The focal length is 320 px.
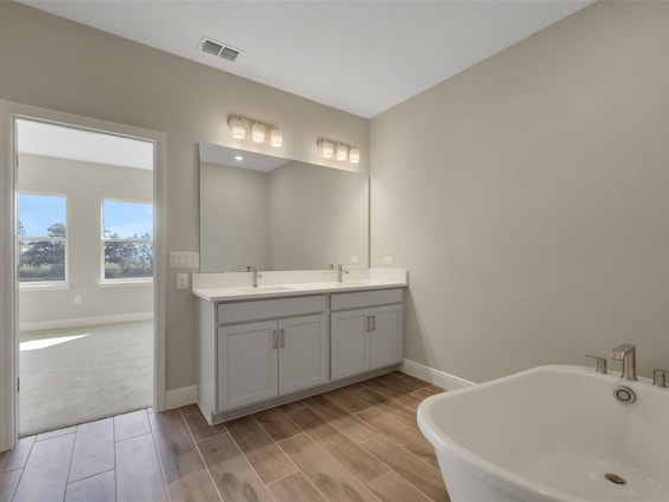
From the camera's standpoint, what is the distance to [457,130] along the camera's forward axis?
8.64 ft

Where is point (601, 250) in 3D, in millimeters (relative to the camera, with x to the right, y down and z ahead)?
(1581, -3, 1840)

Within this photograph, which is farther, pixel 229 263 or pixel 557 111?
pixel 229 263

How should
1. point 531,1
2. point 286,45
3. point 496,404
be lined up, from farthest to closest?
point 286,45
point 531,1
point 496,404

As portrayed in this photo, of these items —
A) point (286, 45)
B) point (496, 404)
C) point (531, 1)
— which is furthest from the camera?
point (286, 45)

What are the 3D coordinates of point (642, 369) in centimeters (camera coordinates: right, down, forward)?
(168, 65, 169)

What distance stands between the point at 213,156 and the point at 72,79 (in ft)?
3.11

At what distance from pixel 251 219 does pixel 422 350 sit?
1.96 metres

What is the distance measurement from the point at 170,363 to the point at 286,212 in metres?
1.55

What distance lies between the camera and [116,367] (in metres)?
3.27

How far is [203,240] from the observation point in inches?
99.7

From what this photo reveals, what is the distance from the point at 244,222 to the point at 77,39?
159 centimetres

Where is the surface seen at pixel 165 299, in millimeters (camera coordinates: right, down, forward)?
(-1254, 363, 2368)

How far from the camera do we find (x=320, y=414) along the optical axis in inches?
91.1

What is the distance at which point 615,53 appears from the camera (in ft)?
5.84

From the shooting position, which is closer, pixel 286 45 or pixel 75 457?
pixel 75 457

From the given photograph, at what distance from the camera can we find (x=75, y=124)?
2.09 m

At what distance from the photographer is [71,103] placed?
209 cm

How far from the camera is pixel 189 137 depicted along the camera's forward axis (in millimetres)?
2499

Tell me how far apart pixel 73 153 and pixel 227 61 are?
407cm

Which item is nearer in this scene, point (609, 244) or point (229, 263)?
point (609, 244)

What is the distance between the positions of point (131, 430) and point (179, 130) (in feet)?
7.04

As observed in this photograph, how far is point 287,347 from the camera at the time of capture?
2382 millimetres
